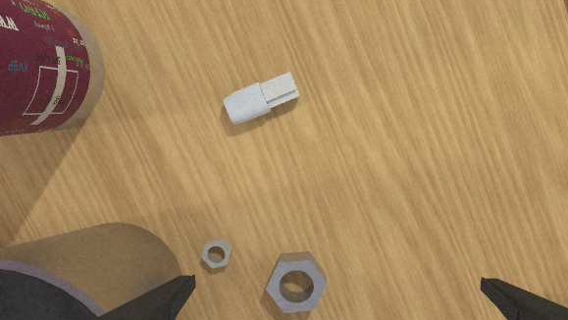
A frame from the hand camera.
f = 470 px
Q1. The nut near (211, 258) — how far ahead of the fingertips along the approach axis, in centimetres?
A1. 7.5

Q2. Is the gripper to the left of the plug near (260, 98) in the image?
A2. Nope

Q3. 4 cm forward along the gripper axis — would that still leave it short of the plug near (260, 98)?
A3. Yep

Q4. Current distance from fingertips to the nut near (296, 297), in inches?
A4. 3.2

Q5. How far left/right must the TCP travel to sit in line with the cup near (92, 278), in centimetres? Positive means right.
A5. -7.9

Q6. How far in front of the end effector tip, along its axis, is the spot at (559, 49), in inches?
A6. 3.0

